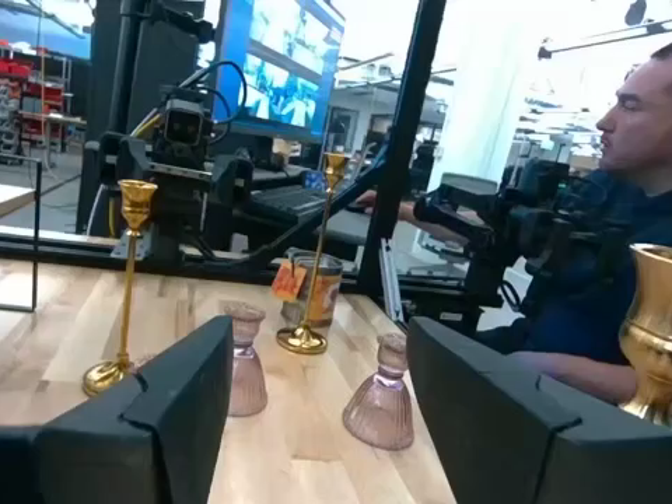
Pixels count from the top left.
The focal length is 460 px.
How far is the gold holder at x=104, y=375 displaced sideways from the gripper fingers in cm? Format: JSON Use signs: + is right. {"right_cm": -15.5}
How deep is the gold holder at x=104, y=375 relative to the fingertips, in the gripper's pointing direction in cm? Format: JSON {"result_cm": 21.5}
